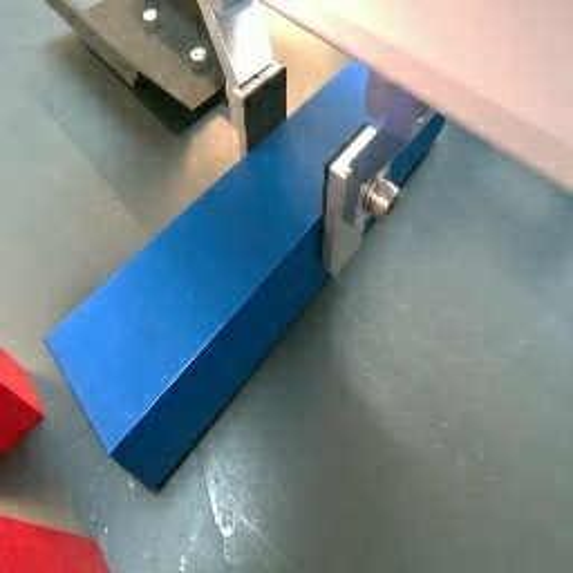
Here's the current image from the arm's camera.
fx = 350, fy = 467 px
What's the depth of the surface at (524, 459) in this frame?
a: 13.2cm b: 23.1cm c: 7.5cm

a

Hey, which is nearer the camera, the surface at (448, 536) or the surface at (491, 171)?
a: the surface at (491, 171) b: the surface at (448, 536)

b

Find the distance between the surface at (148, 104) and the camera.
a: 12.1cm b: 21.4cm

b

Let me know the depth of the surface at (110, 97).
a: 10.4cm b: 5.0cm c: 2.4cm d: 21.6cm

d

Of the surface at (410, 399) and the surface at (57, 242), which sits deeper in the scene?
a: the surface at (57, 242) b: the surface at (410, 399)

a

